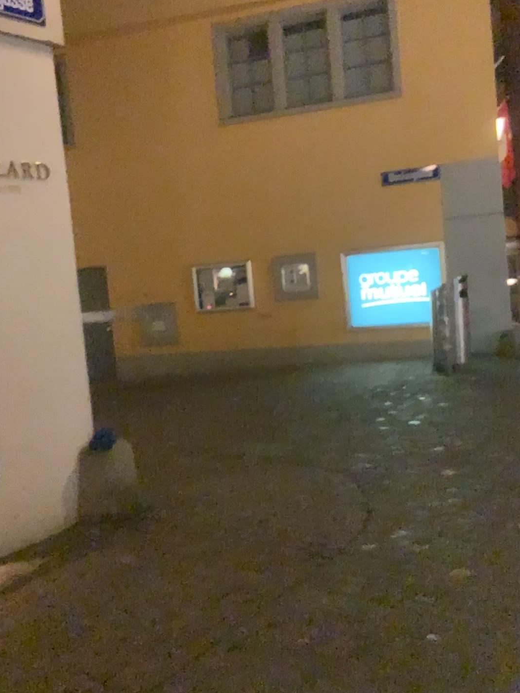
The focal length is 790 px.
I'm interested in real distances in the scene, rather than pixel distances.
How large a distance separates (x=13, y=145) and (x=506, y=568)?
357 cm

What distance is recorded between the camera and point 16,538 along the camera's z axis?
4661mm

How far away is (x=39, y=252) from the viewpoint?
4.83 metres

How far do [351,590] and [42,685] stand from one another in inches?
55.4

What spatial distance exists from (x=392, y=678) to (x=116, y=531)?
2305 millimetres

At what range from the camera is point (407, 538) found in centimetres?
426

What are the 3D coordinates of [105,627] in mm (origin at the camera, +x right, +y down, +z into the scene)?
(-688, 1246, 3539)

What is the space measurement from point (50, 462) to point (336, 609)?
85.8 inches

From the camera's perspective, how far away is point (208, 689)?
295cm

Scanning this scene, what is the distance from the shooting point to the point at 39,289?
4839 mm

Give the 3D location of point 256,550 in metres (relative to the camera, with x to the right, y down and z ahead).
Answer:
(-0.02, 1.10, 4.33)

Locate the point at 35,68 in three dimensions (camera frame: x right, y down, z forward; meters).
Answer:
(-1.40, -1.73, 4.82)

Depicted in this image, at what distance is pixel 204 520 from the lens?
4.87 meters

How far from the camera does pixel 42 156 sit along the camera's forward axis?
483 cm

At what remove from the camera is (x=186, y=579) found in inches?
158

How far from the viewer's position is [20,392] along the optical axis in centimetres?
474
